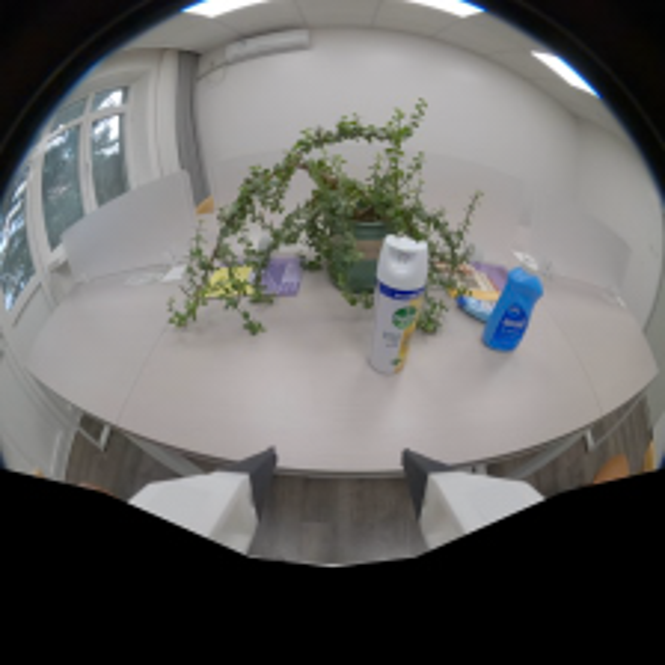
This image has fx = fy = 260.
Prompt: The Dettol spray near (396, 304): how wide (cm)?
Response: 5.7 cm

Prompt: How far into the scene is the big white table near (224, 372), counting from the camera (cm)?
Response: 41.5 cm

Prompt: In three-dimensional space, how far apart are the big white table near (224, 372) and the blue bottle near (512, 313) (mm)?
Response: 513 mm

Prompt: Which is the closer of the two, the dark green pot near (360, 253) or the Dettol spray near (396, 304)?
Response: the Dettol spray

